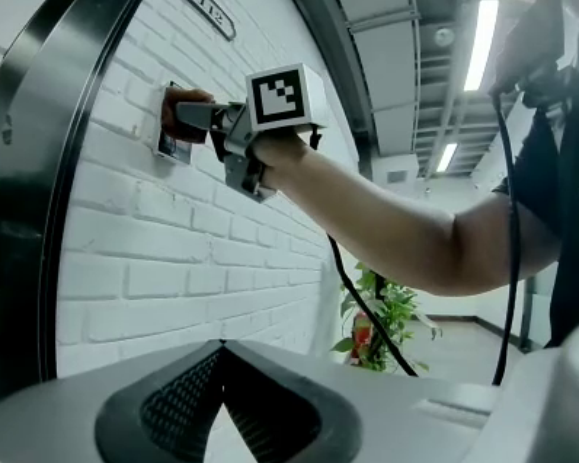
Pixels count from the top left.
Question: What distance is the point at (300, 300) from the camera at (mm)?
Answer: 975 millimetres.

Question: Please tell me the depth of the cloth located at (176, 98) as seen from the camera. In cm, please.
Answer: 25.9 centimetres.

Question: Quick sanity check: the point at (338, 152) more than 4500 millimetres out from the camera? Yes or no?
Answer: No.

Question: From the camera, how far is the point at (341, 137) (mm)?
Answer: 2482 millimetres.

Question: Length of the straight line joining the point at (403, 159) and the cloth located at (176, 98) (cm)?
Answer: 486.2 centimetres.

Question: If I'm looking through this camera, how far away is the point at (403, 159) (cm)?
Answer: 428.5 centimetres.

